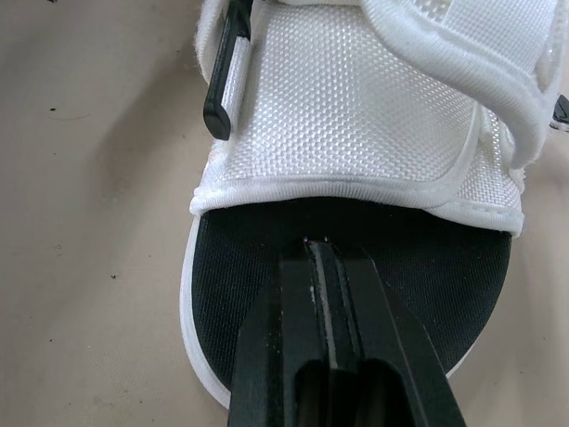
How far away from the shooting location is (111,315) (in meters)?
0.10

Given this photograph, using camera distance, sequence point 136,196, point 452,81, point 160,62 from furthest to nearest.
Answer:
point 160,62, point 136,196, point 452,81

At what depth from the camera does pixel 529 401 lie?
0.336 feet

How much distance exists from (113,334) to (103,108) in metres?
0.08

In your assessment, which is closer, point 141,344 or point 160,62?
point 141,344

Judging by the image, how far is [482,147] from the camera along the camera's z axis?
0.11 m

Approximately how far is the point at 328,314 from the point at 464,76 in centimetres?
5.4

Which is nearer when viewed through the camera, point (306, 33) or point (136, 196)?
point (306, 33)

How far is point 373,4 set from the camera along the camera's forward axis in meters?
0.07

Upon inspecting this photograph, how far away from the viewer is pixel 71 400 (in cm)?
8.6

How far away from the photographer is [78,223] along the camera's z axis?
109 mm

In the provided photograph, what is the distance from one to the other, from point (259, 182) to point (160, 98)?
0.250ft

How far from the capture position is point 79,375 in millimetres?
89

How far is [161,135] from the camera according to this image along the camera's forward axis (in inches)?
5.12

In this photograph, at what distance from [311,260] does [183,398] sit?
50mm

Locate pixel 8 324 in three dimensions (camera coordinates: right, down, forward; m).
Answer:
(-0.071, 0.028, 0.092)

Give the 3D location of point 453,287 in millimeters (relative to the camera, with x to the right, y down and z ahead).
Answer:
(49, 22, 105)

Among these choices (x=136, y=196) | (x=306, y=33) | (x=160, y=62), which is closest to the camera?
(x=306, y=33)

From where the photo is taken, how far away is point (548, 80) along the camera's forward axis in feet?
0.27

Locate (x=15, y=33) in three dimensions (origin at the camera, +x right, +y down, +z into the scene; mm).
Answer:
(-108, -72, 145)

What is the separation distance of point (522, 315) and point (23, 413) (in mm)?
141

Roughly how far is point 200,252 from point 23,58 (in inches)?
4.36

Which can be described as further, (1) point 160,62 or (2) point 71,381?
(1) point 160,62
